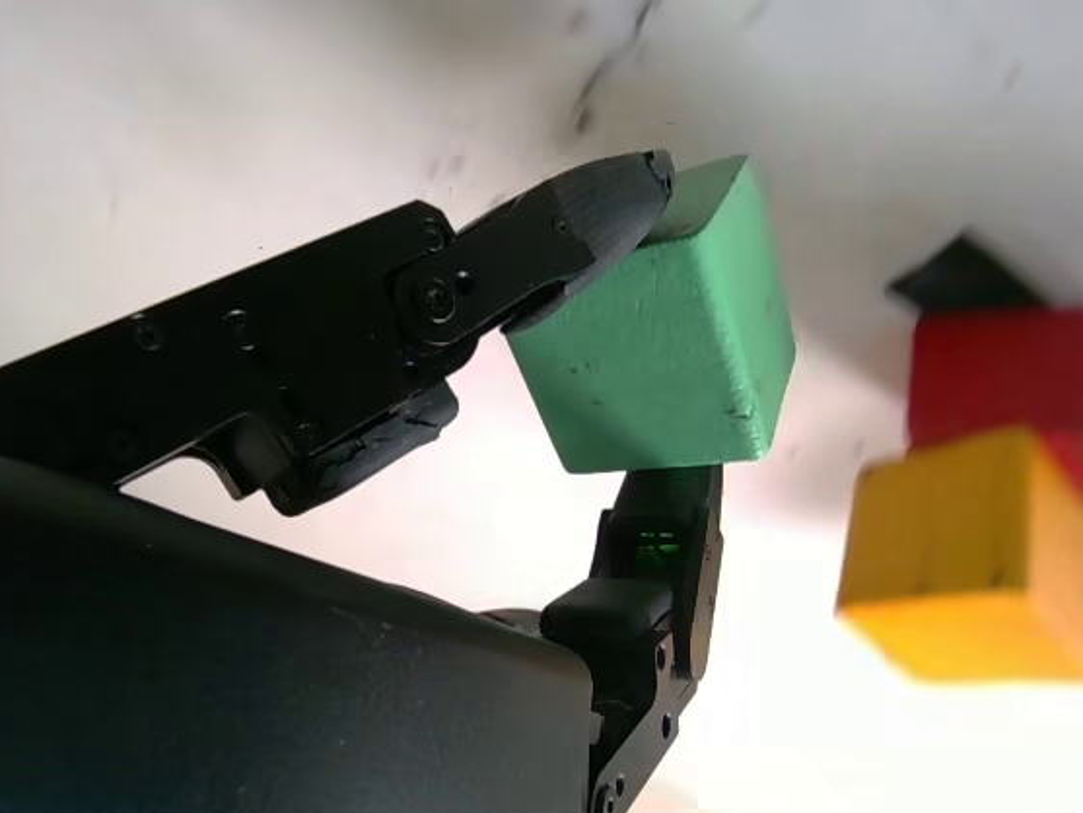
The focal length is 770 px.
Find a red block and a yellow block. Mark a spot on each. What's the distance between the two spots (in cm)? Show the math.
Red block: at (998, 368), depth ~ 21.2 cm
Yellow block: at (971, 572), depth ~ 17.7 cm
Offset in the image plane ~ 6.0 cm
Depth offset = 21.2 - 17.7 = 3.5 cm
Straight-line distance = sqrt(offset in the image plane**2 + depth offset**2) = sqrt(6.0**2 + 3.5**2) = 6.9 cm
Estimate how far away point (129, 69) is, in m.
0.268
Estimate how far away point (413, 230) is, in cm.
9.2
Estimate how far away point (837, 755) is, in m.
0.532
